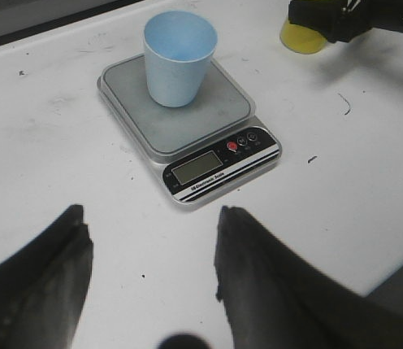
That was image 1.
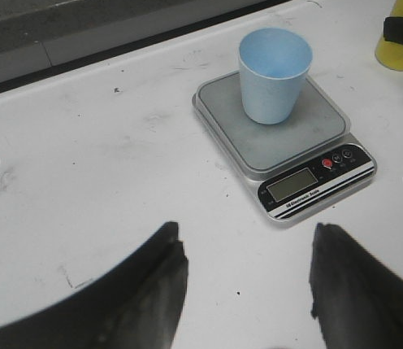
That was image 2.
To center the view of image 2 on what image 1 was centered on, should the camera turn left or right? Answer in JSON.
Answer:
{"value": "right"}
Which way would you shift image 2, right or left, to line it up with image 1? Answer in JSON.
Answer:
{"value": "left"}
